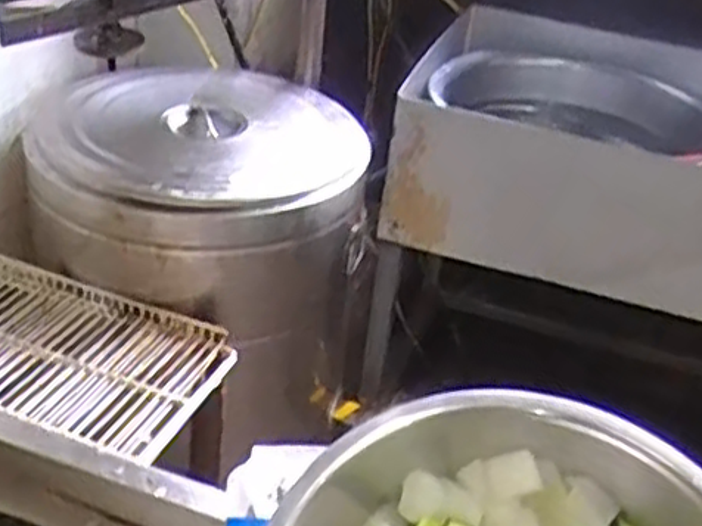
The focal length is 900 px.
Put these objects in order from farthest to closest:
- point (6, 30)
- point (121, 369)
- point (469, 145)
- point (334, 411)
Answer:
1. point (334, 411)
2. point (469, 145)
3. point (121, 369)
4. point (6, 30)

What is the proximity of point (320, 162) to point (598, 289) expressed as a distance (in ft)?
1.709

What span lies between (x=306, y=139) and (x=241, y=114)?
0.118 metres

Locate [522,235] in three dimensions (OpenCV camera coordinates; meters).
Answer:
(0.291, -0.048, 1.526)

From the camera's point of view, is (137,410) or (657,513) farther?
(137,410)

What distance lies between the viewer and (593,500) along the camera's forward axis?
75.1cm

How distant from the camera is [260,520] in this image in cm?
75.3

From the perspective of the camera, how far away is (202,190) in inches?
49.83

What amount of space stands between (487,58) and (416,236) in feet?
1.417

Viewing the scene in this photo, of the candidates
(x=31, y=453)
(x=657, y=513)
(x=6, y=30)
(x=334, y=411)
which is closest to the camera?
(x=657, y=513)

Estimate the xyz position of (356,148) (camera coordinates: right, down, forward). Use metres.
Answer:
(0.009, -0.194, 1.516)

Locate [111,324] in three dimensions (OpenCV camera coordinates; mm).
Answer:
(-345, 89, 1299)

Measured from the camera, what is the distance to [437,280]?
227.7cm

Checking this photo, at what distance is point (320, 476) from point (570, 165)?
856mm

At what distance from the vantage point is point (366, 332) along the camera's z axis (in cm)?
182.6

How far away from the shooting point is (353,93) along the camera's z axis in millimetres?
2067

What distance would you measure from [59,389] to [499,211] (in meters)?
0.764

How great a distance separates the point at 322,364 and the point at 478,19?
2.888 ft

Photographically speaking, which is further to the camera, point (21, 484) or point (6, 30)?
point (6, 30)

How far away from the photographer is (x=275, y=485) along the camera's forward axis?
78.1cm

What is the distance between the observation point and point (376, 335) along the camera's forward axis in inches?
71.94

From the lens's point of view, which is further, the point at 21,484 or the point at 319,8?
the point at 319,8

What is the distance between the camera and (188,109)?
1.473 meters
